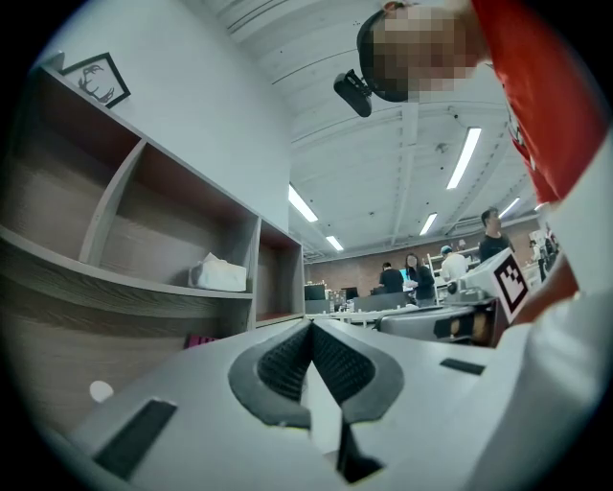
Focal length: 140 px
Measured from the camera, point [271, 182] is 0.73 m away.
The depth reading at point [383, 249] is 4.47 m.
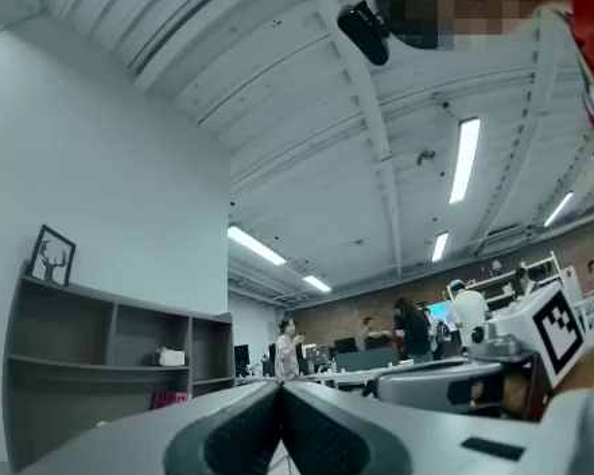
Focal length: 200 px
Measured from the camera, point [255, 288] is 4.13 m away.
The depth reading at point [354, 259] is 4.10 m.
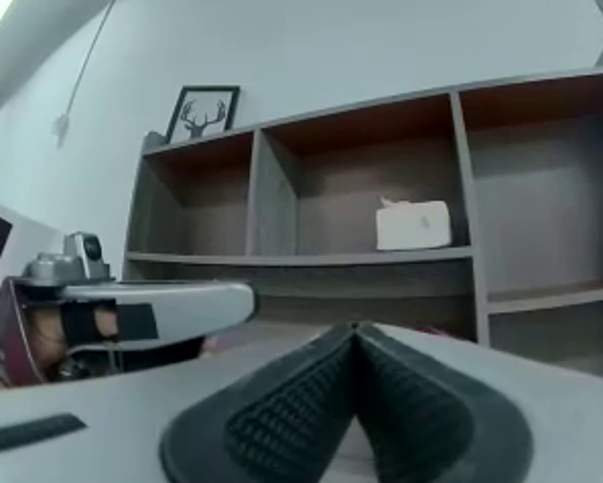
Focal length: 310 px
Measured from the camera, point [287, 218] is 0.55 m away.
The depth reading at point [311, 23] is 0.63 m.
